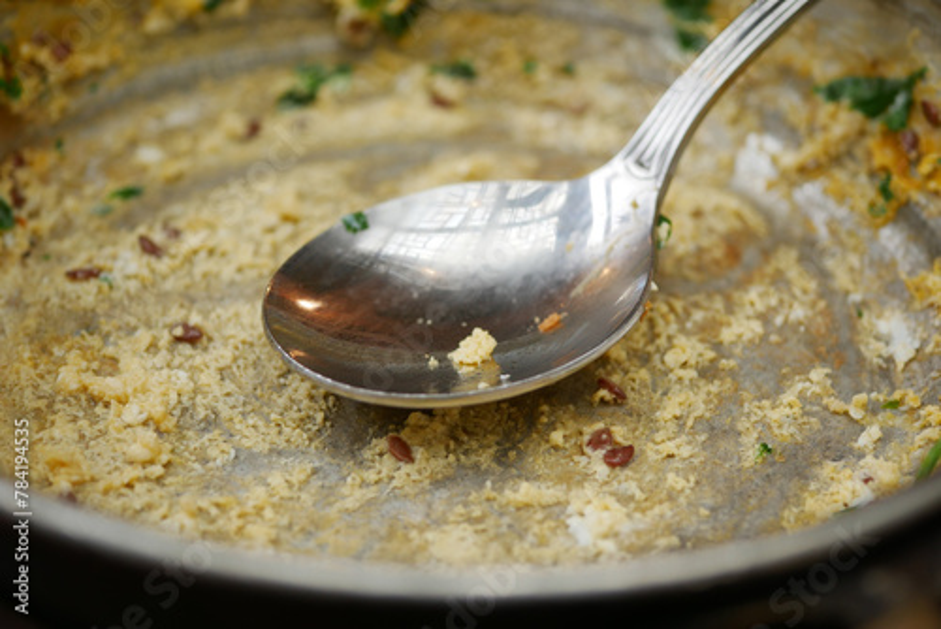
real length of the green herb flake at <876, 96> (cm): 1.8
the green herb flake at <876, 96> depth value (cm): 23.1
